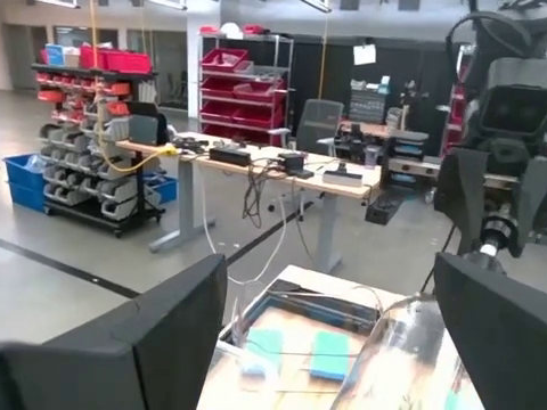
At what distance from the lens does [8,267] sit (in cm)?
248.5

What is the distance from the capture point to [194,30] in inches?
214.20

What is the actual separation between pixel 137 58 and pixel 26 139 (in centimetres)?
344.1

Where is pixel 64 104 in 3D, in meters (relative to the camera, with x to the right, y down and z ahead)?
(-1.631, -0.790, 3.003)

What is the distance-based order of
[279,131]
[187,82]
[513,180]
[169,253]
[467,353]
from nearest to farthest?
1. [467,353]
2. [513,180]
3. [169,253]
4. [279,131]
5. [187,82]

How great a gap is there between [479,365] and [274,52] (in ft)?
17.554

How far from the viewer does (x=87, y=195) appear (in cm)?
309.9

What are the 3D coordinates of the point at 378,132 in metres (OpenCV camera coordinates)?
(1.140, -0.779, 3.904)

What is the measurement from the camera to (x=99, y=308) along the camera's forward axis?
2.140 metres

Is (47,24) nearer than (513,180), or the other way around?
(513,180)

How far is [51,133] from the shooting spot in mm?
3052

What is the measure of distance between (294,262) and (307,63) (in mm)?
3177

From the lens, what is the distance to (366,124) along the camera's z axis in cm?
444.9

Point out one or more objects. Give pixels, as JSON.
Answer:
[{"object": "bottle", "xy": [400, 349]}]

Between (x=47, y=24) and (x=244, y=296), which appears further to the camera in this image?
(x=47, y=24)

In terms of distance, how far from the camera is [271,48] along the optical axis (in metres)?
5.018

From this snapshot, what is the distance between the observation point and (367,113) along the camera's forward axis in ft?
14.999

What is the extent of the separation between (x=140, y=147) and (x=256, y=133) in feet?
8.724
